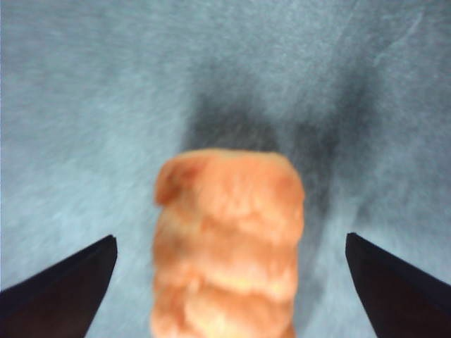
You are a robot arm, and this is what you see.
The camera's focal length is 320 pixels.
I want to know the distance between the gripper fingertips and the bread at pixel (229, 246).
24 millimetres.
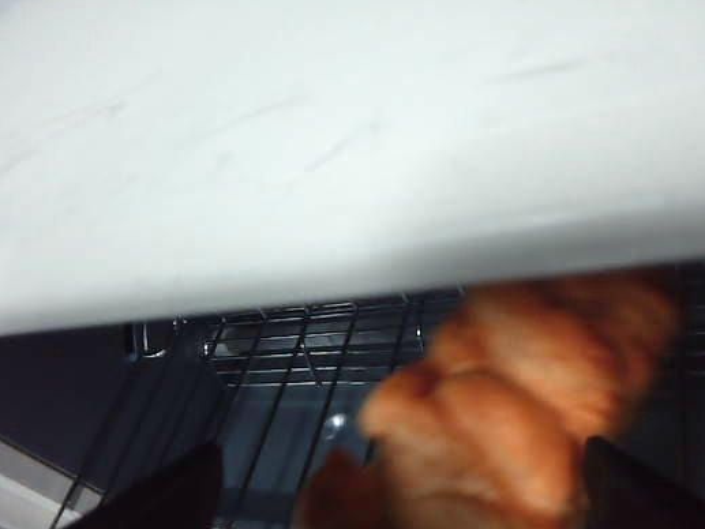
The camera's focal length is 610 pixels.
I want to know the distance between the gripper fingertips and the bun at pixel (501, 449).
21 millimetres.
